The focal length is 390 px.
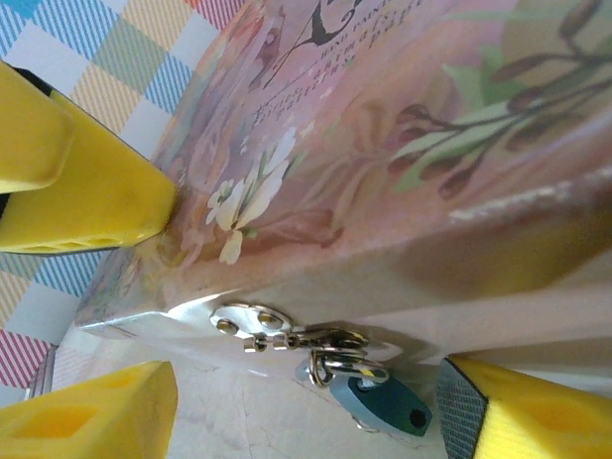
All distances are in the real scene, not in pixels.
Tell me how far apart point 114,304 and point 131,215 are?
0.031 meters

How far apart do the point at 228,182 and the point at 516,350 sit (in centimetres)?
7.5

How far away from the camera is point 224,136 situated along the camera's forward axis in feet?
0.404

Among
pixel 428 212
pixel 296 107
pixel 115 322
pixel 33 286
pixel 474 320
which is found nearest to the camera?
pixel 428 212

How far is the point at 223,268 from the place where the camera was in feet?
0.258

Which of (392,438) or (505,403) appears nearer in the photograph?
(505,403)

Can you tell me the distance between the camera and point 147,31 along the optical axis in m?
0.633

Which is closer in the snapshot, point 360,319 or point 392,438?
point 360,319

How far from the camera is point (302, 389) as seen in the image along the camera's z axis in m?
0.167

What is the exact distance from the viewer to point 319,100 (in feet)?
0.269

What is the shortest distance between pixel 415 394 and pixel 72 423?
0.084 meters

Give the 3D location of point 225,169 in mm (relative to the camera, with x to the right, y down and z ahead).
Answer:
(-22, -17, 108)

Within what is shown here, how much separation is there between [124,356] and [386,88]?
36.6 centimetres

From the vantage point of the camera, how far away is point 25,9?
0.549m

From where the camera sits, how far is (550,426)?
6.3 cm

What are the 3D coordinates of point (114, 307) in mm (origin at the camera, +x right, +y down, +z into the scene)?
(-63, 26, 127)

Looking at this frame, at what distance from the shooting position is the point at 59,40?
22.63 inches

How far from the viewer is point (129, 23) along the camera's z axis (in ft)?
2.025

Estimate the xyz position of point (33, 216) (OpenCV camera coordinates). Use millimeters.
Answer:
(-90, -4, 126)

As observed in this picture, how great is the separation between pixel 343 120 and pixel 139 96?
0.671 m

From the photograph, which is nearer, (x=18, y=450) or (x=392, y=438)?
(x=18, y=450)

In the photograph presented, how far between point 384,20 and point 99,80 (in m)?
0.664

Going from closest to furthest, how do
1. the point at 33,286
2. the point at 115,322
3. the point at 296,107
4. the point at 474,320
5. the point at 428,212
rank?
the point at 428,212 < the point at 474,320 < the point at 296,107 < the point at 115,322 < the point at 33,286
